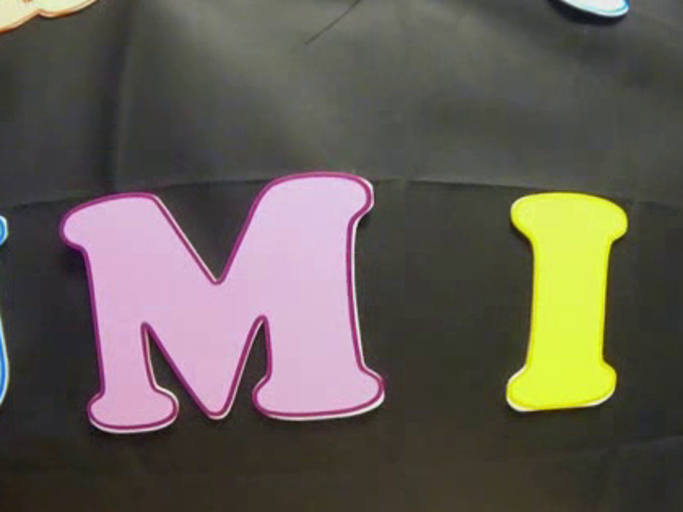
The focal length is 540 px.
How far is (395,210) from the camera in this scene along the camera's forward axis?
591 millimetres

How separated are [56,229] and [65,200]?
40mm

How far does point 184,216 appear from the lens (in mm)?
570

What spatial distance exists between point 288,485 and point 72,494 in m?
0.303

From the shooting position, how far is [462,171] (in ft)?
1.972

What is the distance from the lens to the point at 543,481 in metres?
0.589

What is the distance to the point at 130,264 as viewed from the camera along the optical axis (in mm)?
560

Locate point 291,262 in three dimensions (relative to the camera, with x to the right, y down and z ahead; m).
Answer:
(-0.054, 0.007, 0.574)

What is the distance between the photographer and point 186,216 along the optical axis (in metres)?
0.570

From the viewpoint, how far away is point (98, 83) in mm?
576

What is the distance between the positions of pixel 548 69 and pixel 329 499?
0.700 meters

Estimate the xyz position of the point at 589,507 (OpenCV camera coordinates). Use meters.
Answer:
(0.356, 0.388, 0.594)

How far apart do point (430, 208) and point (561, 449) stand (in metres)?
0.390

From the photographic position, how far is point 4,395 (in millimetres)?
542

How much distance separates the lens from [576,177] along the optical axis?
2.014 feet

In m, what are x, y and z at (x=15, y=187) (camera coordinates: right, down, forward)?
(-0.399, -0.123, 0.554)

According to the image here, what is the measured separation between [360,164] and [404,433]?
0.360 m

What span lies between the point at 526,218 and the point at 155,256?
431 mm
